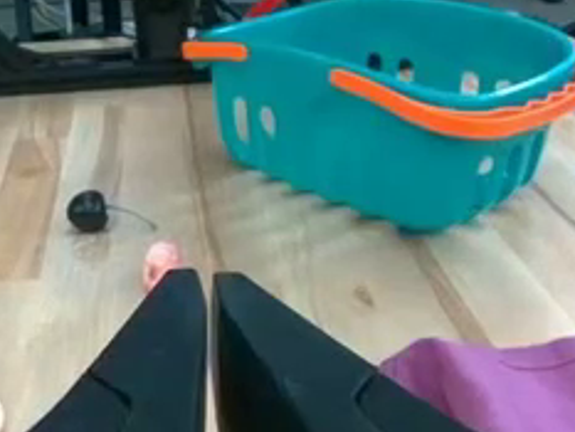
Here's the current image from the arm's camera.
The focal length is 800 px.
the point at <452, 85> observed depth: 57 centimeters.
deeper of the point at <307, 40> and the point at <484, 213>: The point at <307, 40>.
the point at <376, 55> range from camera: 61 centimeters.
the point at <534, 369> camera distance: 36 centimeters.
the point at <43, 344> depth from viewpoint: 38 centimeters.
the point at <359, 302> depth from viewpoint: 42 centimeters.
